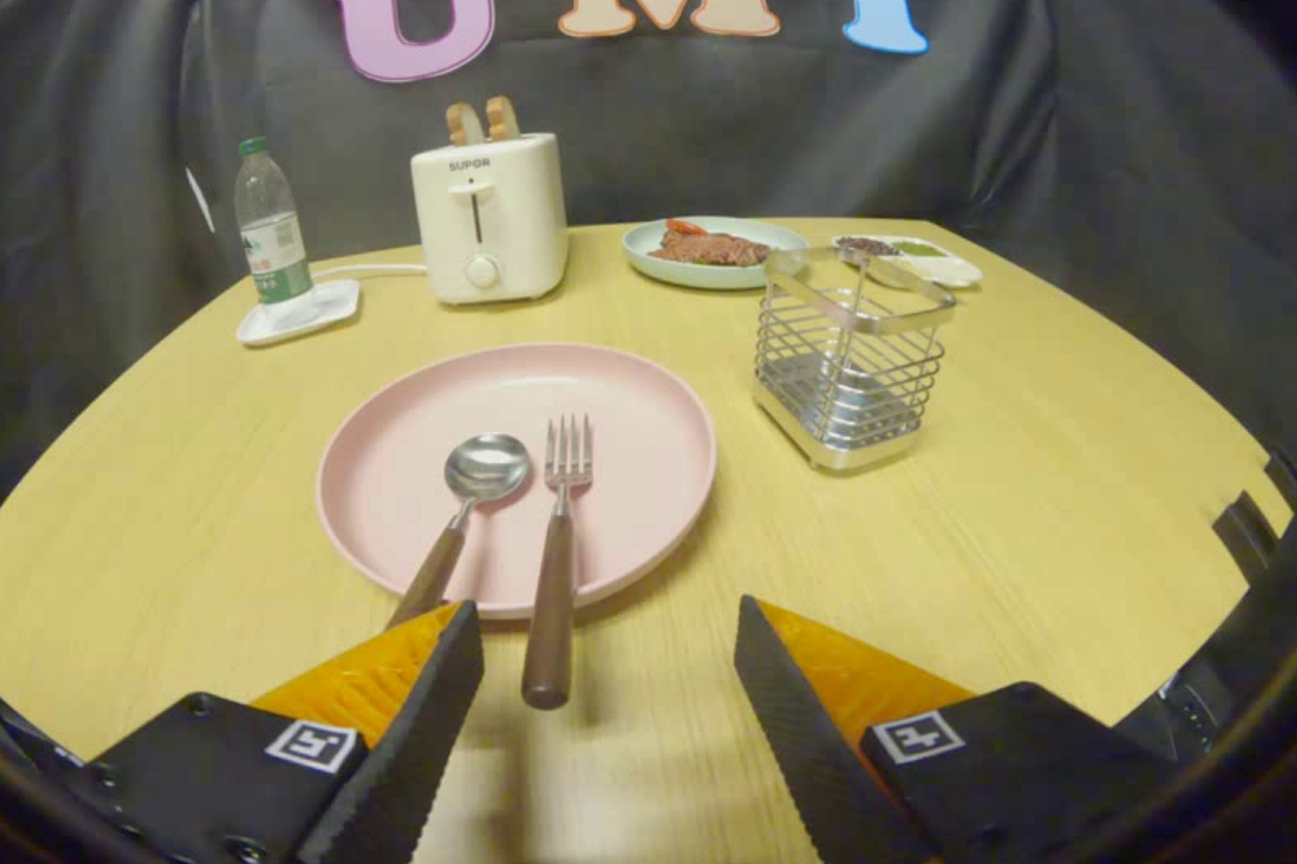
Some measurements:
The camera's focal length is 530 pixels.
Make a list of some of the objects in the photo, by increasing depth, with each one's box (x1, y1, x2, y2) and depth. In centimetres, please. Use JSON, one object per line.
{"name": "pink plate", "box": [316, 344, 717, 618], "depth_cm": 26.5}
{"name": "white toaster", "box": [411, 134, 569, 305], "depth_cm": 43.0}
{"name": "green plastic bottle", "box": [235, 137, 311, 323], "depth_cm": 43.2}
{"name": "plate of meat", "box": [622, 215, 807, 290], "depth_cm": 49.1}

